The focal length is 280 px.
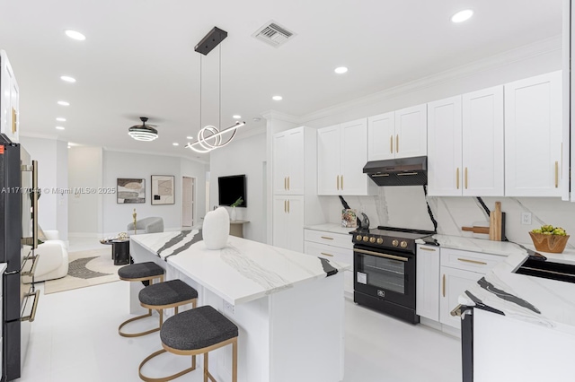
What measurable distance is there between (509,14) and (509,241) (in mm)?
2025

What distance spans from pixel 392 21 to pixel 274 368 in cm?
263

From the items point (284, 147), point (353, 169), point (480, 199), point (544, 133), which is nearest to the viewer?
point (544, 133)

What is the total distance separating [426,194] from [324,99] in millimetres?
1909

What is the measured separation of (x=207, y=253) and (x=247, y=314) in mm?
683

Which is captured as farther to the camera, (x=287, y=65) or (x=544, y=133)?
(x=287, y=65)

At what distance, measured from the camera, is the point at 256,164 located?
236 inches

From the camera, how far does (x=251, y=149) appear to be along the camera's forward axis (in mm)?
6137

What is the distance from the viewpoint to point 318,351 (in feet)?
5.96

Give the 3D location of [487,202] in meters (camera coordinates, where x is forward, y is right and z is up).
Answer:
(2.92, 2.09, -0.12)

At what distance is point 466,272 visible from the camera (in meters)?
2.55

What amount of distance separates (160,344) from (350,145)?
10.3 feet

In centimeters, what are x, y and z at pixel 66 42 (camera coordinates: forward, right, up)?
(253, -200, 135)

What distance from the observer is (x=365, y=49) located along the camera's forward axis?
2676 mm

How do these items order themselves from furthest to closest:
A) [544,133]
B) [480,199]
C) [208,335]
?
[480,199] → [544,133] → [208,335]

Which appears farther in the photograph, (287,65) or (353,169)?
(353,169)

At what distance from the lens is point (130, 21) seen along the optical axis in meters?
2.23

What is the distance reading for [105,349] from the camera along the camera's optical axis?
2.52 m

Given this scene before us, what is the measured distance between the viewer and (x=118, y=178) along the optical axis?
339 inches

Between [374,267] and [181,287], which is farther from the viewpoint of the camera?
[374,267]

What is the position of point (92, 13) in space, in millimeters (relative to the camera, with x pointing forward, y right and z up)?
(2125, -1482, 1352)

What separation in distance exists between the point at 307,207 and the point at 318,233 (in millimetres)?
453

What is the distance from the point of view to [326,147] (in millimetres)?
4133
